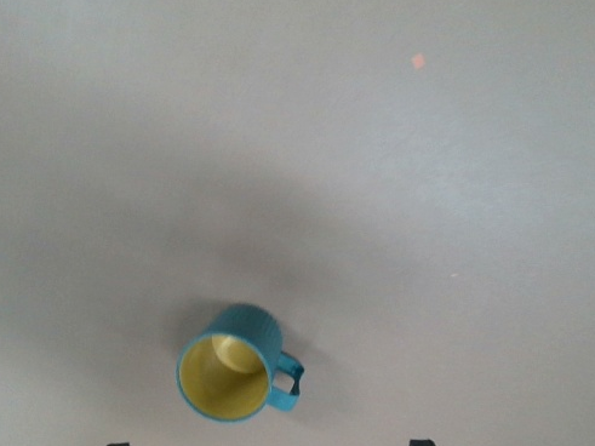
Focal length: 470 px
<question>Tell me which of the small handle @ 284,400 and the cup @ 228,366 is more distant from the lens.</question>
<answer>cup</answer>
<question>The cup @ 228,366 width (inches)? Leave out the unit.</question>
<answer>4.0</answer>
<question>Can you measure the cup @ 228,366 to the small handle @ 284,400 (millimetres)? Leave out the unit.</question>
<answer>103</answer>
